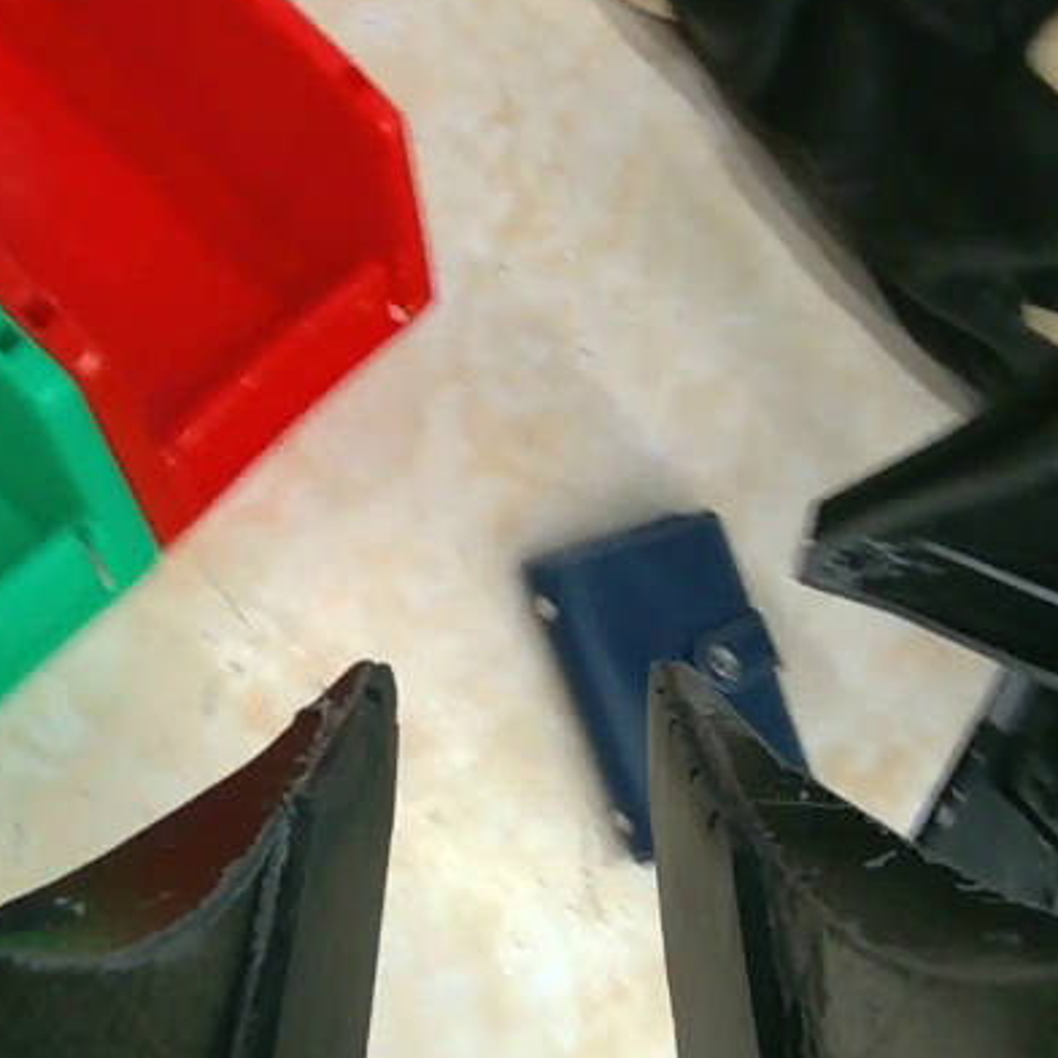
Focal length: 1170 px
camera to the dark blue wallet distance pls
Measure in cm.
38.4

